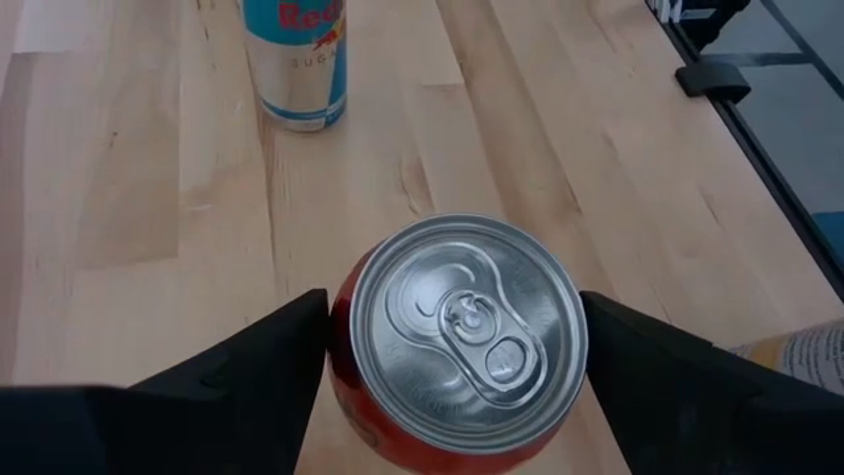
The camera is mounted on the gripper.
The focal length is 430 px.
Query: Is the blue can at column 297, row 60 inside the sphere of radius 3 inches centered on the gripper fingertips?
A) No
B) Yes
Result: A
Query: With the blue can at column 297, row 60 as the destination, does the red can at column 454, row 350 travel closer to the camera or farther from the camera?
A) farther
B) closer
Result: A
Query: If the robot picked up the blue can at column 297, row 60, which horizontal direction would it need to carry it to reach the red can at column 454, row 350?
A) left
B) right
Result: B
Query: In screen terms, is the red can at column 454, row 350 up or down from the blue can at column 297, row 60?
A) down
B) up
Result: A
